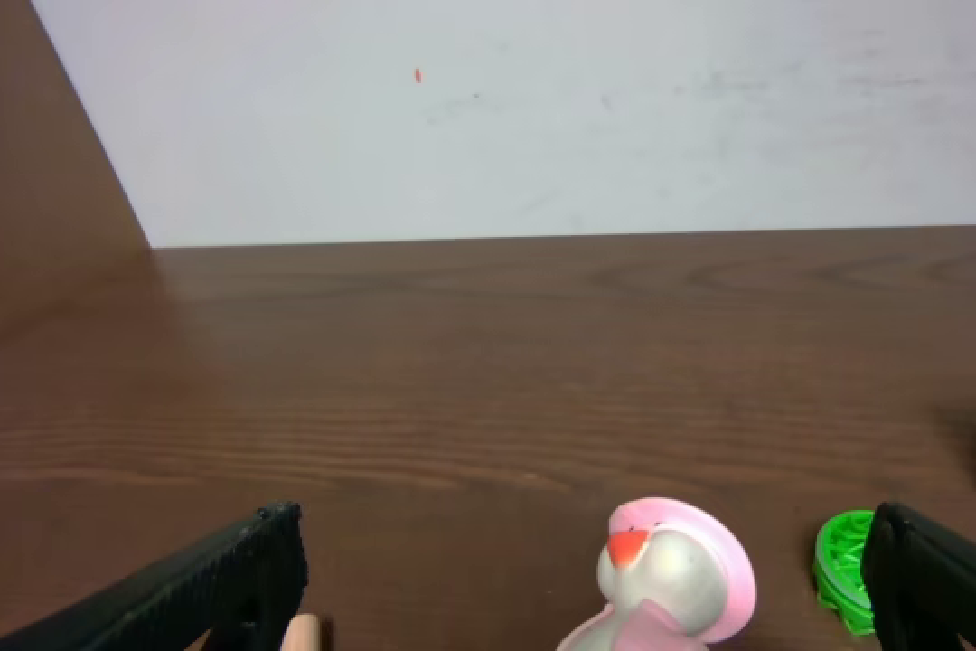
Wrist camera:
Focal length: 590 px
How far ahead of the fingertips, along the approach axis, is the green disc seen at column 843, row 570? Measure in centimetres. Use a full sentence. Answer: The fingertips would draw even with the green disc seen at column 843, row 570 after a forward move of 10.6 centimetres.
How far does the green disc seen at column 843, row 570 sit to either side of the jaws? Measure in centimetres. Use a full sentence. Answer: The arm's lateral step to align the jaws with the green disc seen at column 843, row 570 is 11.3 centimetres right.
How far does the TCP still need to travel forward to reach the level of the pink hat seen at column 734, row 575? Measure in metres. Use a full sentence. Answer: Along where the gripper points, the separation between its tips and the pink hat seen at column 734, row 575 is 0.094 metres.
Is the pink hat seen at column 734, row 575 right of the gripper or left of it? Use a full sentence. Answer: The pink hat seen at column 734, row 575 lies to the gripper's right.
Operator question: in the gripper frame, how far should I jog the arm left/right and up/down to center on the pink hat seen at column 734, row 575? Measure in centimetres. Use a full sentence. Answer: It's 6.3 centimetres right and 11.8 centimetres down in the gripper's frame.
